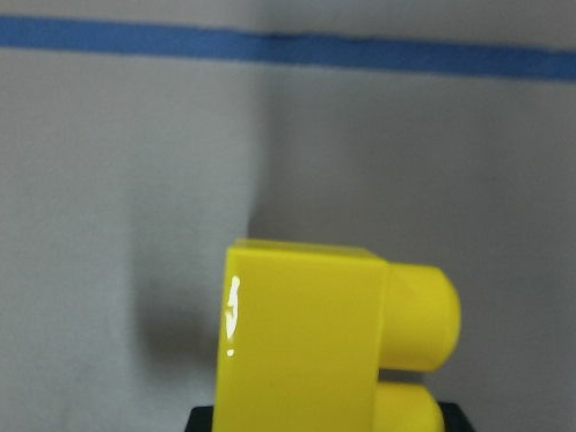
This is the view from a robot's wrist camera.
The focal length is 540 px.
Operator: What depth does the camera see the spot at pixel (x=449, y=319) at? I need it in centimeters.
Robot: 14.1cm from the camera.
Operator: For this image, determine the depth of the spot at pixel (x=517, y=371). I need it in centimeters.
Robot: Somewhere near 17.2cm.
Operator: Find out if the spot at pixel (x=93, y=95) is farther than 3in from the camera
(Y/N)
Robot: Y
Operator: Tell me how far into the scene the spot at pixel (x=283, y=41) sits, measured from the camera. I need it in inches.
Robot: Approximately 6.7in.
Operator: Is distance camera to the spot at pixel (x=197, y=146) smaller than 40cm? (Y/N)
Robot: Y
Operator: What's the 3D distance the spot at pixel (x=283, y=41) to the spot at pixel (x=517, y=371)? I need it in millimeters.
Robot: Somewhere around 129mm.
